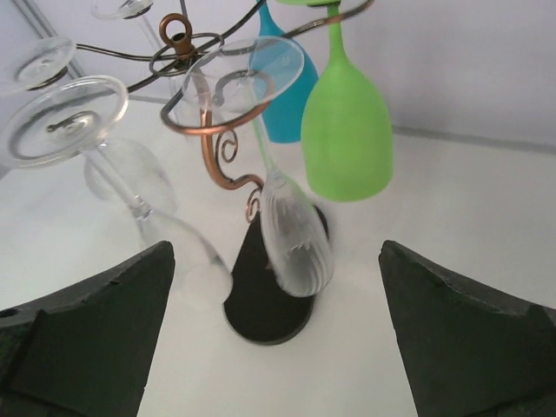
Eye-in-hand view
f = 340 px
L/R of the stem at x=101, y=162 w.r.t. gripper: Left.
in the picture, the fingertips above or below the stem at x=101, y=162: Below.
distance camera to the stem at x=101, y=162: 196 millimeters.
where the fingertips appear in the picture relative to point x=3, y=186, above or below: Below.
